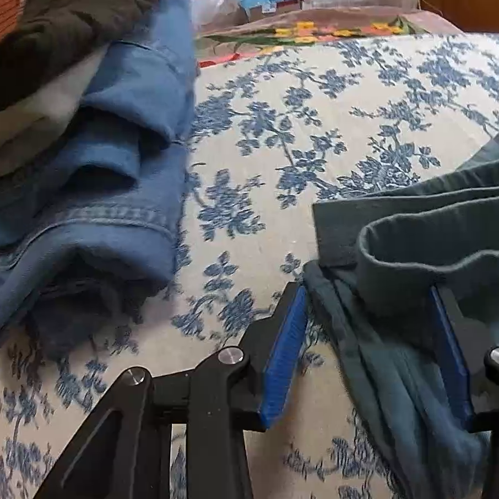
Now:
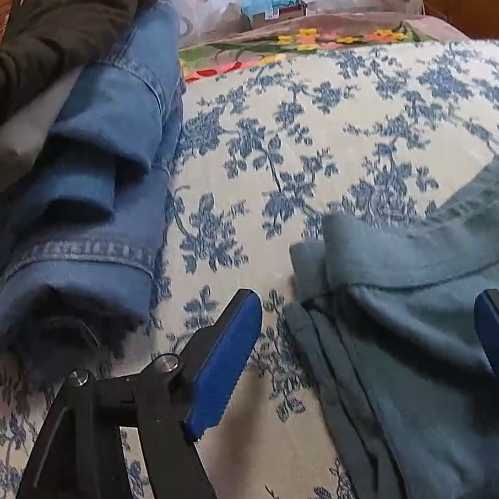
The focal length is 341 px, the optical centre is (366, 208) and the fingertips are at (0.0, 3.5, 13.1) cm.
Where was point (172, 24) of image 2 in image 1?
[188, 10]
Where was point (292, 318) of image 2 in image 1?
[308, 278]
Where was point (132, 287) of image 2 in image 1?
[156, 251]
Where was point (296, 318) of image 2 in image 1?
[312, 277]
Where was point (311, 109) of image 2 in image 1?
[318, 94]
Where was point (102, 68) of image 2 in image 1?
[126, 46]
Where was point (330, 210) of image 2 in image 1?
[340, 183]
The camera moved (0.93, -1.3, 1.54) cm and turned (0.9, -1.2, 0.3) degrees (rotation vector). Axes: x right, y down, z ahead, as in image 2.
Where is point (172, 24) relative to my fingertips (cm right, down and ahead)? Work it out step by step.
Same point in image 1: (188, 10)
Lens distortion: too large to triangulate
Depth ≈ 20.5 cm
Right of the camera ≈ -15.2 cm
Down from the camera ≈ -14.4 cm
From the fingertips = (right, down, depth) − fingertips = (-15.2, -14.4, 20.5) − (0.0, 3.5, 13.1) = (-15.2, -17.9, 7.4) cm
Between the fingers? no
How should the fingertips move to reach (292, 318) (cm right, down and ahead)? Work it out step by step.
Same point in image 1: (308, 278)
Lens distortion: too large to triangulate
Depth ≈ 14.1 cm
Right of the camera ≈ -3.3 cm
Down from the camera ≈ 4.8 cm
From the fingertips = (right, down, depth) − fingertips = (-3.3, 4.8, 14.1) − (0.0, 3.5, 13.1) = (-3.3, 1.3, 1.0) cm
Between the fingers? maybe
